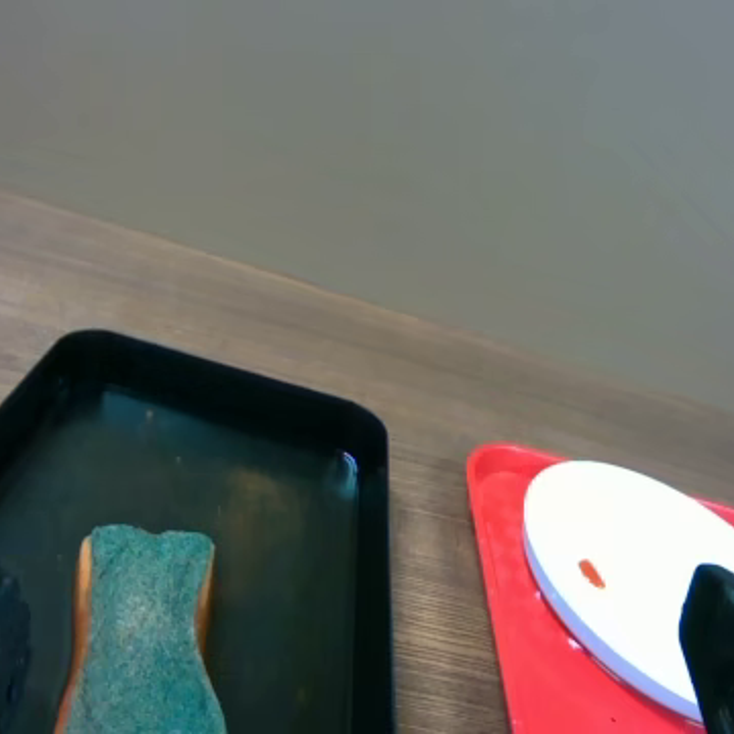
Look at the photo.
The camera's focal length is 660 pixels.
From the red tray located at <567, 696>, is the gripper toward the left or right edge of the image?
Left
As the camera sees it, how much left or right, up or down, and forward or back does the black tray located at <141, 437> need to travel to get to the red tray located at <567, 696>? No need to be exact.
22 cm right, then 12 cm down, then 5 cm back
